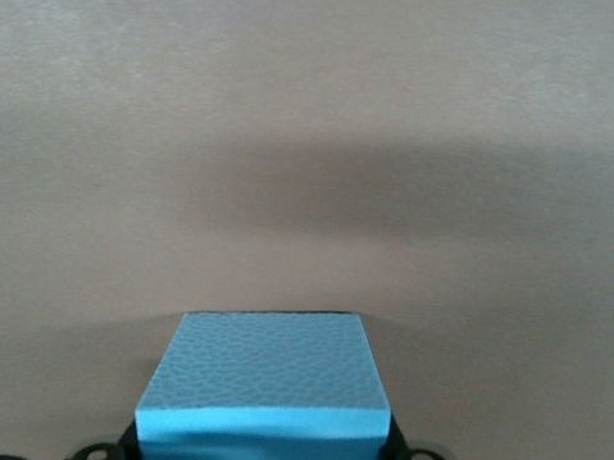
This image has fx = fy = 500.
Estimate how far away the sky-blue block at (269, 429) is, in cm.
12.0
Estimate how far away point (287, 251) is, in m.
0.17
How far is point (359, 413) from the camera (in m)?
0.12
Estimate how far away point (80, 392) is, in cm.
18.0
